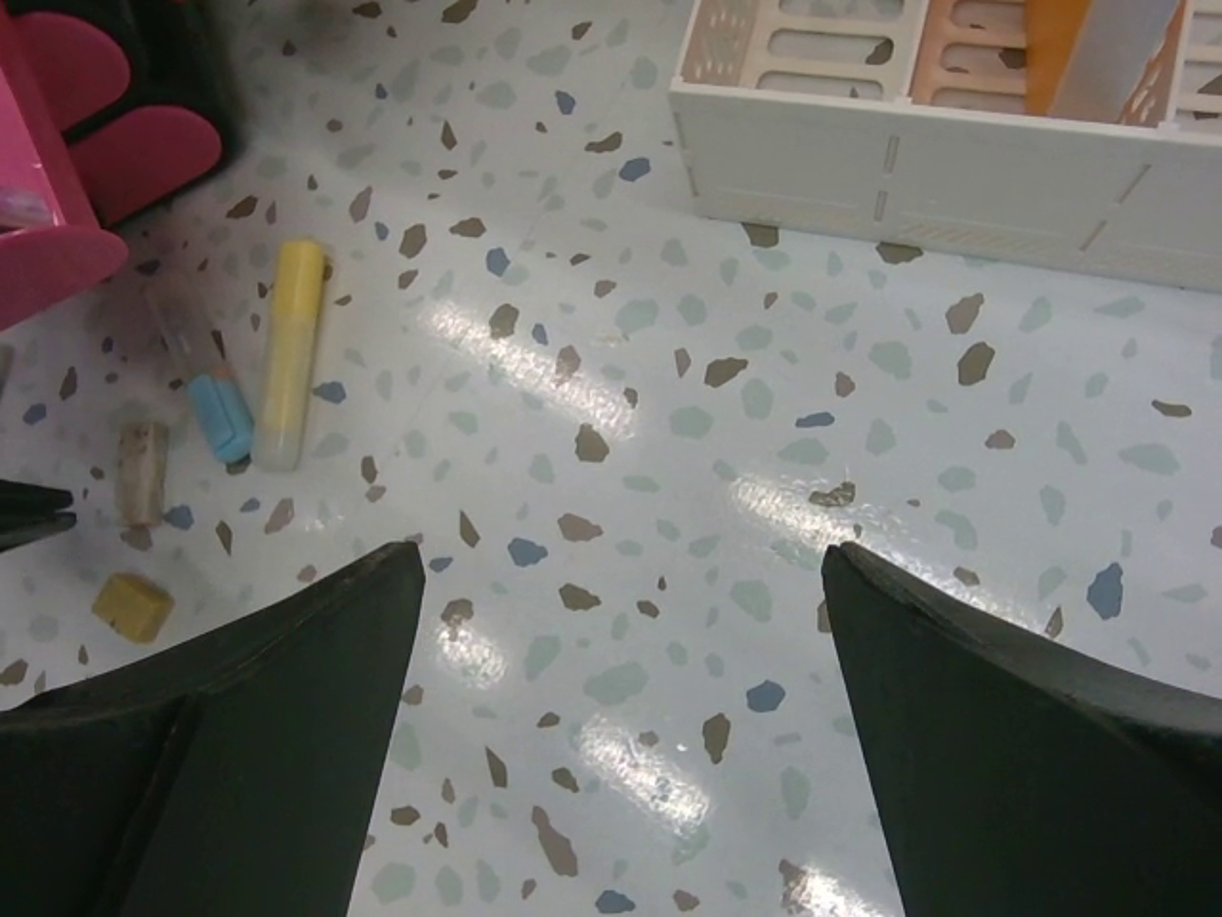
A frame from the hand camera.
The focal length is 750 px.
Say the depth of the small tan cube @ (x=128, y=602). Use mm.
Around 367mm.
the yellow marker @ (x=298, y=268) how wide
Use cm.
Somewhere near 2.2cm.
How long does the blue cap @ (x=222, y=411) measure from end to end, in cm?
Probably 4.6cm.
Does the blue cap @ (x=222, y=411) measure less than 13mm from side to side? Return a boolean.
False
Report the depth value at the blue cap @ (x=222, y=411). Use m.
Approximately 0.373m.
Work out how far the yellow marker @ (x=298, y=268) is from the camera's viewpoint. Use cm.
It's about 37.7cm away.
